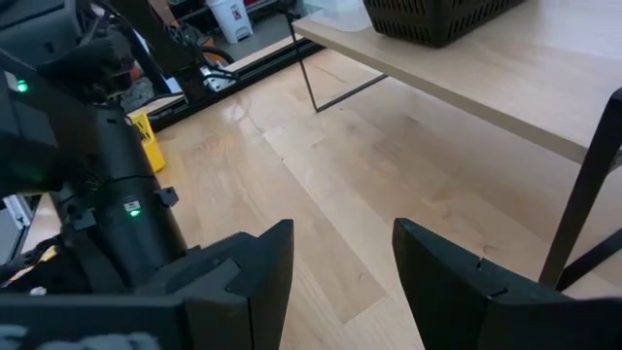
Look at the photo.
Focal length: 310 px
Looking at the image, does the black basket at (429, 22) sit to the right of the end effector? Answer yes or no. yes
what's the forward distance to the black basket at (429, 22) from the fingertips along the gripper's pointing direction Around 18.4 cm forward.
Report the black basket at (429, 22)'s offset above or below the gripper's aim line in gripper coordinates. It's 8.4 cm up.
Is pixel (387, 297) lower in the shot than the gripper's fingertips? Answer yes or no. Yes.
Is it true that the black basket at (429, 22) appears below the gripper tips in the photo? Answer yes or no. No.
